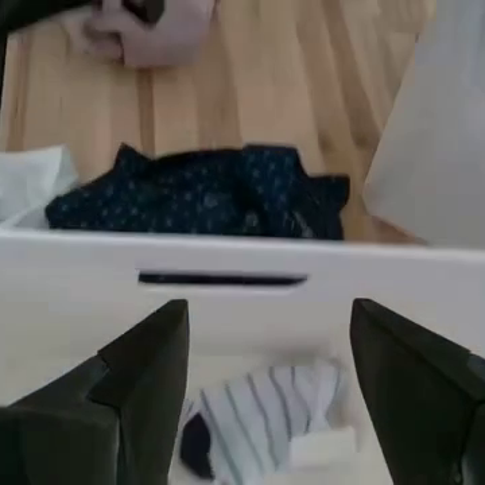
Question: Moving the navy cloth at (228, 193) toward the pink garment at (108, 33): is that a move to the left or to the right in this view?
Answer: Left

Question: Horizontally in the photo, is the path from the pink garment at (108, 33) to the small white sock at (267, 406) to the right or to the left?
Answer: Right

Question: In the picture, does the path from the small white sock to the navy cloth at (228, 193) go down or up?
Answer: Up

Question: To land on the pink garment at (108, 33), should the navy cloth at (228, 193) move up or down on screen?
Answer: Up

